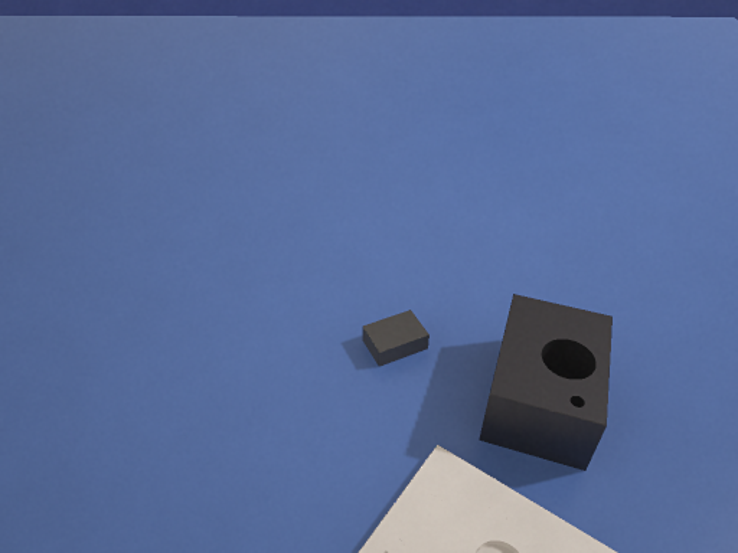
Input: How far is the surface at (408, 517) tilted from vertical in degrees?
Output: 90
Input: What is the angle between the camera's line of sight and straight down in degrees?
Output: 48
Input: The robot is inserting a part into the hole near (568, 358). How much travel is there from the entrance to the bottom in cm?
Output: 3
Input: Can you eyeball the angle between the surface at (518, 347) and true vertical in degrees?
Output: 90
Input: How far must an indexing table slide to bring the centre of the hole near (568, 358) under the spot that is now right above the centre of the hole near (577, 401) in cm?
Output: 3
